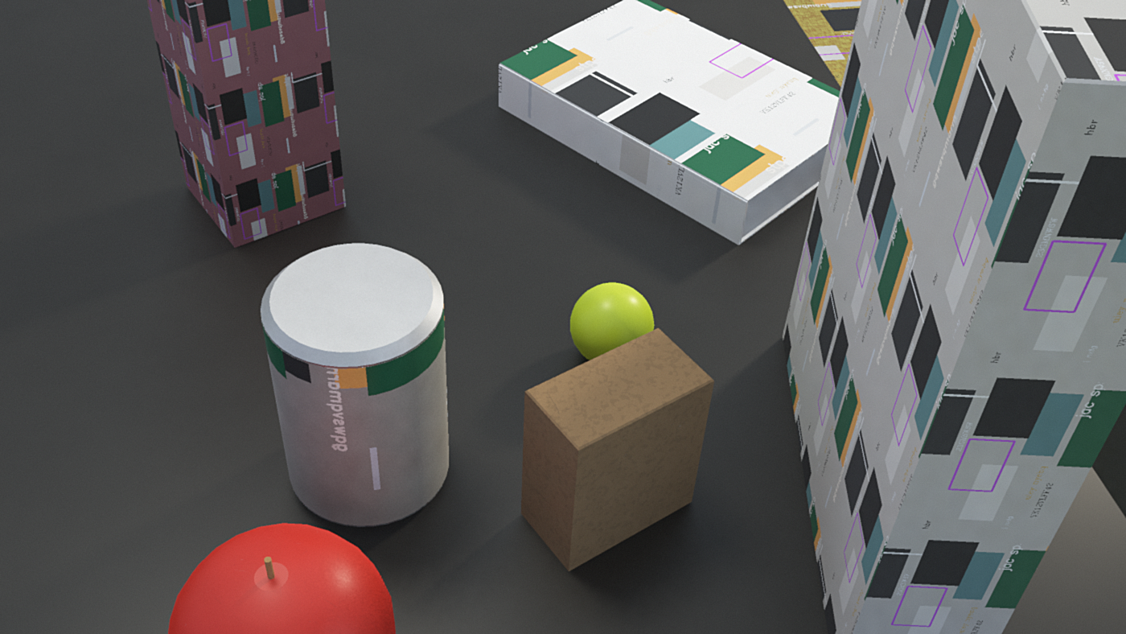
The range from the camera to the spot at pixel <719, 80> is seventy-six centimetres.
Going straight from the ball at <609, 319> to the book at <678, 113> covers twenty centimetres.
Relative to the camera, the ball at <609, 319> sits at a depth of fifty-nine centimetres.
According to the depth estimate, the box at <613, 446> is forty-eight centimetres from the camera.
